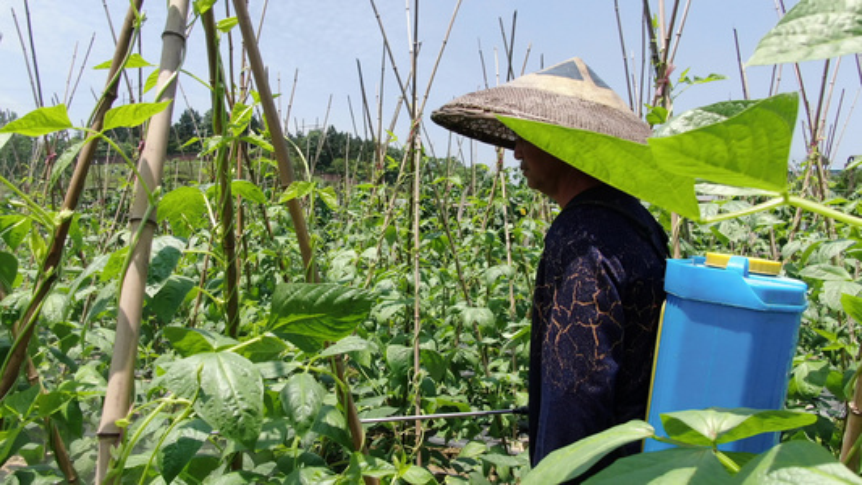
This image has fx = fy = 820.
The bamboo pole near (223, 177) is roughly 2.2 centimeters across.
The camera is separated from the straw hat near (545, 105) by 171.0 centimeters.
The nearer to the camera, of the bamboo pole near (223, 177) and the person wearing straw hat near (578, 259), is the bamboo pole.
